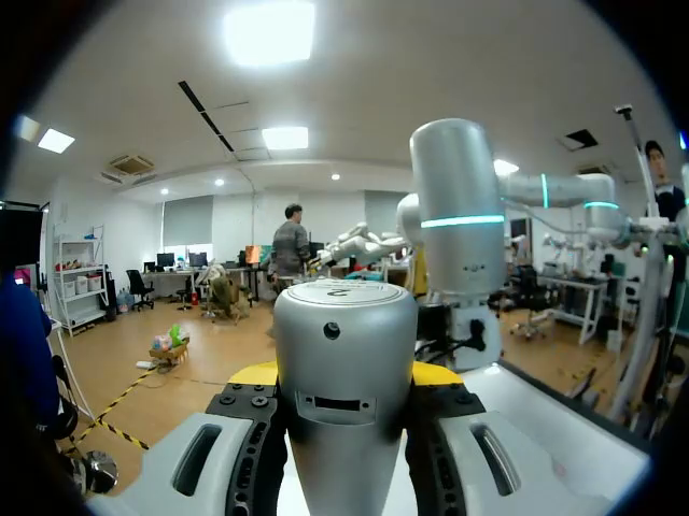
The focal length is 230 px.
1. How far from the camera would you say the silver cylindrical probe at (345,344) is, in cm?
6.4 centimeters
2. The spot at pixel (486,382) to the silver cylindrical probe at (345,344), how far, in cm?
57.1 centimeters
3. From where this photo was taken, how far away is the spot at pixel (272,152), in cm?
307.4 centimeters
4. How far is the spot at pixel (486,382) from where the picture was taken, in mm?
439 millimeters
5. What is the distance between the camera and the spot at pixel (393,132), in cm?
263.1 centimeters
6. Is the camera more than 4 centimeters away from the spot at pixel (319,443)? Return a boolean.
true
